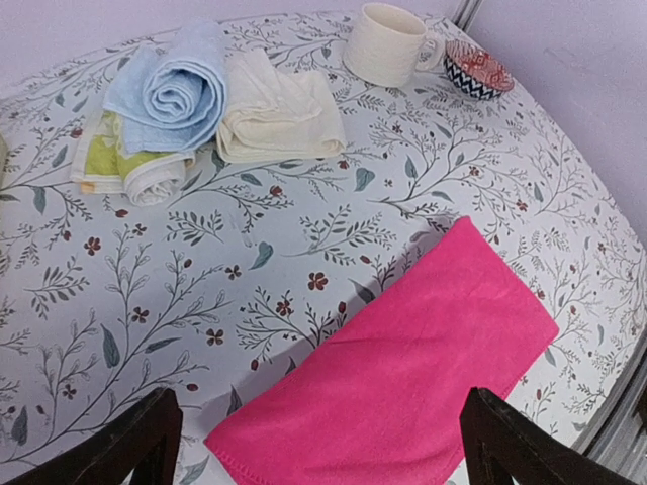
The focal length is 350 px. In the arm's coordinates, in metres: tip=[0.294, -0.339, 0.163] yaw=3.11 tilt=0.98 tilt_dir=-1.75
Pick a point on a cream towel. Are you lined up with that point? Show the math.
Cream towel: at (281, 116)
Spot straight below the gripper: (278, 413)
Offset right in the image ≈ -0.014 m
Offset up in the image ≈ 0.273 m
Image right, in the arm's axes = (cos(yaw), sin(yaw)) = (cos(3.11), sin(3.11)) = (-1.000, 0.032)
Image up, in the arm's axes = (-sin(yaw), cos(yaw)) = (-0.032, -1.000)
Move = offset right · image right + offset up · image up = -0.014 · (-1.000, 0.032) + 0.273 · (-0.032, -1.000) = (0.005, -0.273) m
Goal = tip + move = (0.294, -0.339) + (0.005, -0.273) = (0.299, -0.612) m
Length of the move = √(0.005² + (-0.273)²) = 0.273 m
Lined up (within 0.02 m)? 0.273 ≥ 0.02, so no
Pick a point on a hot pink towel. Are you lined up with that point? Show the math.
Hot pink towel: at (367, 413)
Spot straight below the gripper: (278, 413)
Offset right in the image ≈ 0.066 m
Offset up in the image ≈ 0.000 m
Image right, in the arm's axes = (cos(yaw), sin(yaw)) = (cos(3.11), sin(3.11)) = (-1.000, 0.032)
Image up, in the arm's axes = (-sin(yaw), cos(yaw)) = (-0.032, -1.000)
Move = offset right · image right + offset up · image up = 0.066 · (-1.000, 0.032) + 0.000 · (-0.032, -1.000) = (-0.066, 0.002) m
Goal = tip + move = (0.294, -0.339) + (-0.066, 0.002) = (0.228, -0.337) m
Length of the move = √((-0.066)² + 0.002²) = 0.066 m
Lined up (within 0.02 m)? 0.066 ≥ 0.02, so no
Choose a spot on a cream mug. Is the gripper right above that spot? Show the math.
Cream mug: at (387, 39)
Spot straight below the gripper: (278, 413)
Offset right in the image ≈ 0.098 m
Offset up in the image ≈ 0.383 m
Image right, in the arm's axes = (cos(yaw), sin(yaw)) = (cos(3.11), sin(3.11)) = (-1.000, 0.032)
Image up, in the arm's axes = (-sin(yaw), cos(yaw)) = (-0.032, -1.000)
Move = offset right · image right + offset up · image up = 0.098 · (-1.000, 0.032) + 0.383 · (-0.032, -1.000) = (-0.110, -0.380) m
Goal = tip + move = (0.294, -0.339) + (-0.110, -0.380) = (0.184, -0.719) m
Length of the move = √((-0.110)² + (-0.380)²) = 0.396 m
Lined up (within 0.02 m)? 0.396 ≥ 0.02, so no
